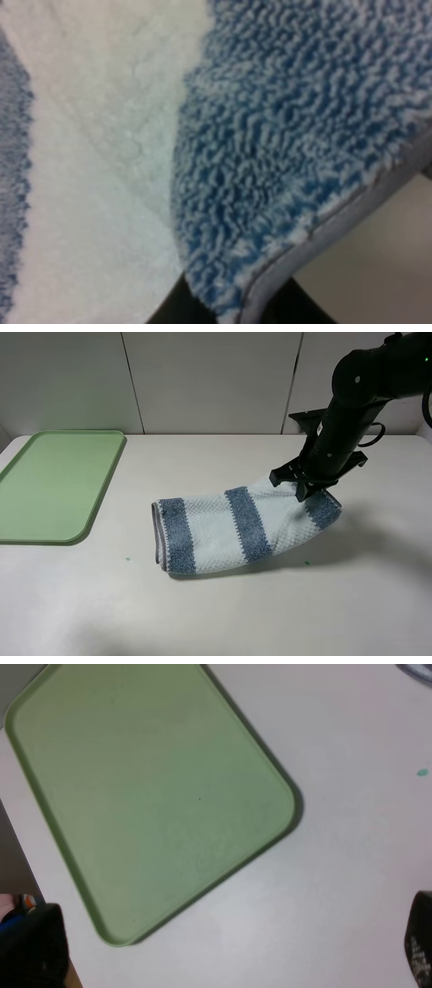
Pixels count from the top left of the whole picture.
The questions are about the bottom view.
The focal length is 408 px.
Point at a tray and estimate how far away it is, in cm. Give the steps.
Position in the image: (135, 799)
Edges: (52, 833), (233, 701)
Apparent span = sqrt((233 - 52)^2 + (833 - 701)^2) = 224 px
Physical span: about 27.2 cm
Distance = focal length * physical span / apparent span = 408 * 27.2 / 224 = 49.5 cm
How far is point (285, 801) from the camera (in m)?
0.41
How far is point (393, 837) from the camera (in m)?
0.37
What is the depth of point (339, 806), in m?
0.39
